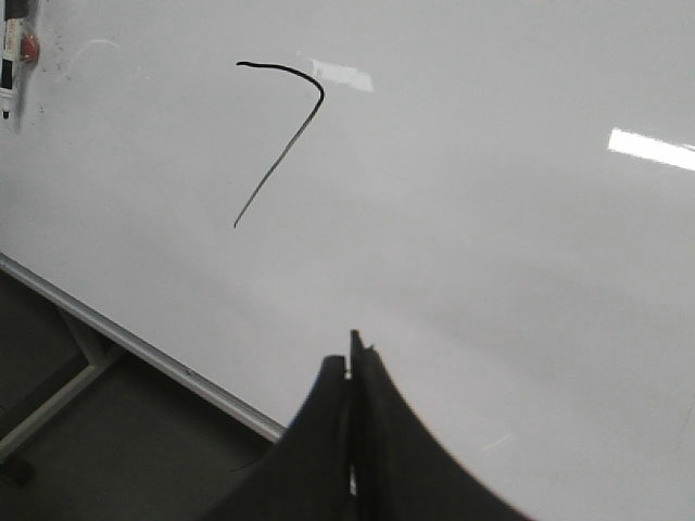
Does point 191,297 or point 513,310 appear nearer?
point 513,310

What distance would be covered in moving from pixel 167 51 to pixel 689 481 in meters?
0.491

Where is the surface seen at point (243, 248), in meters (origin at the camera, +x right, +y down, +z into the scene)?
(-0.085, 0.000, 0.452)

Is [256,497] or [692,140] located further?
[692,140]

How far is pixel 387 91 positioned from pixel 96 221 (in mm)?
330

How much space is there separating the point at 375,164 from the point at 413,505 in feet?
1.103

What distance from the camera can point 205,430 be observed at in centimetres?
121.4

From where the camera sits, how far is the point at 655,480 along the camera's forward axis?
12.51 inches

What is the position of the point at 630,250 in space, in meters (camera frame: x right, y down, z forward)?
(0.165, 0.001, 0.312)

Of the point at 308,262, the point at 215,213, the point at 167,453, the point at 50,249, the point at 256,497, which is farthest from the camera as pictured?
the point at 167,453

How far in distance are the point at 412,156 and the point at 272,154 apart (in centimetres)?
12.0

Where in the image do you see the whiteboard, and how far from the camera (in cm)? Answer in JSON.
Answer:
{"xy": [521, 272], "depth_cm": 34.3}

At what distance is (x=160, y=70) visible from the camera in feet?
1.552

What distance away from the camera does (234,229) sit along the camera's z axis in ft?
1.492

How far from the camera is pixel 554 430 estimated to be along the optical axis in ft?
1.125

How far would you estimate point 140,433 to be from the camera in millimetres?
1218

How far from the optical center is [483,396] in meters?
0.363

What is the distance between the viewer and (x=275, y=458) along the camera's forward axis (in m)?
0.075

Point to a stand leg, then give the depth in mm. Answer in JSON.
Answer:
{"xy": [49, 407], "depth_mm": 1183}
